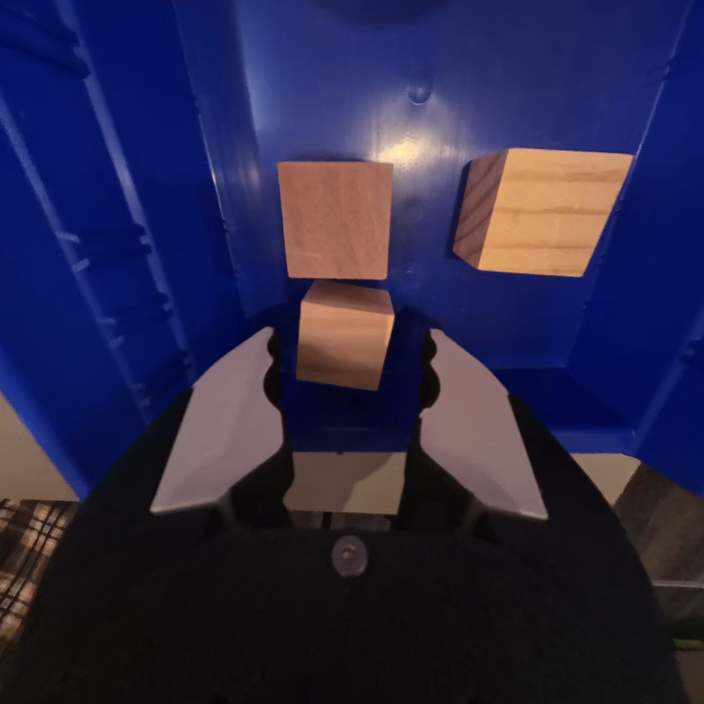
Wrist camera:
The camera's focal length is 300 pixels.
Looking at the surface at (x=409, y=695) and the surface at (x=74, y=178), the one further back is the surface at (x=74, y=178).
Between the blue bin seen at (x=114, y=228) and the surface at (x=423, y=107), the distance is 122 mm.
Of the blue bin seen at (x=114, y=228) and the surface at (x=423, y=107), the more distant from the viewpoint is the surface at (x=423, y=107).
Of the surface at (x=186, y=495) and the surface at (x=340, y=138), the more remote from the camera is the surface at (x=340, y=138).
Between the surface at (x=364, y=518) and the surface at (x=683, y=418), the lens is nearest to the surface at (x=683, y=418).
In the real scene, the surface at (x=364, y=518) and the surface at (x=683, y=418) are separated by 1426 mm, point to point.
